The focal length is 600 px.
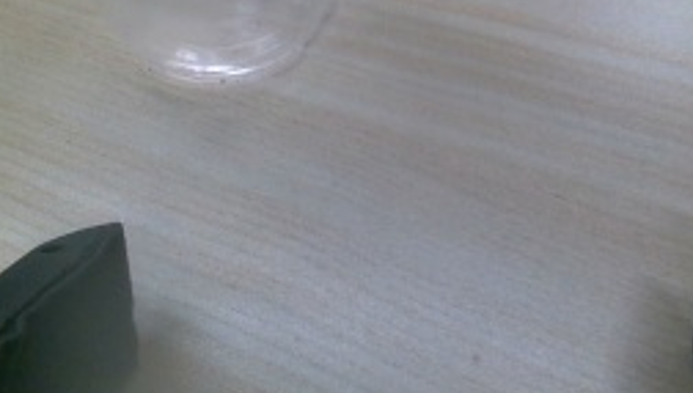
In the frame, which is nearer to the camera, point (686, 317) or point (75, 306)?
point (75, 306)

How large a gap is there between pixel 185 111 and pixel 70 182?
0.097ft

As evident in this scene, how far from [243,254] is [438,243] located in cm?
3.9

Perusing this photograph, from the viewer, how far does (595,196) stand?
0.405 ft

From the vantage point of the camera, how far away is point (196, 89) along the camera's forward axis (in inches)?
5.60

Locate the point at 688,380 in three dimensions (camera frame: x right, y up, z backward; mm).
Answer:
(62, -34, -106)

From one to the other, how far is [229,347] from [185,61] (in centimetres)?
7.1

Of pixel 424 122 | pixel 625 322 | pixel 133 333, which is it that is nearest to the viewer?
pixel 133 333

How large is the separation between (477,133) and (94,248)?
0.274 ft

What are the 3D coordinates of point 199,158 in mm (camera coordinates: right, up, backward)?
(-32, 8, -132)

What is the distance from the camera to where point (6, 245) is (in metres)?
0.127

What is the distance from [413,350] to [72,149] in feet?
0.287

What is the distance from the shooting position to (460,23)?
5.77 inches

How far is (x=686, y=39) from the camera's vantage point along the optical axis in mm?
142

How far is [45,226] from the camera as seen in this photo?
0.420 feet

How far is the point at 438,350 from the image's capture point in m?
0.110

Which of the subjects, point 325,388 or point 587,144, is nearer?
point 325,388

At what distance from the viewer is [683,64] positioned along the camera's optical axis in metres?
0.138

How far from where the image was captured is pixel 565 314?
0.368ft

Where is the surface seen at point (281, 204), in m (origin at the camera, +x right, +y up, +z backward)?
(-0.013, -0.002, -0.125)

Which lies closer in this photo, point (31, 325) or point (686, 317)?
point (31, 325)

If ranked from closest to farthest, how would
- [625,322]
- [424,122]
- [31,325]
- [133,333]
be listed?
1. [31,325]
2. [133,333]
3. [625,322]
4. [424,122]

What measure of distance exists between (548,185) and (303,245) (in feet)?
0.173
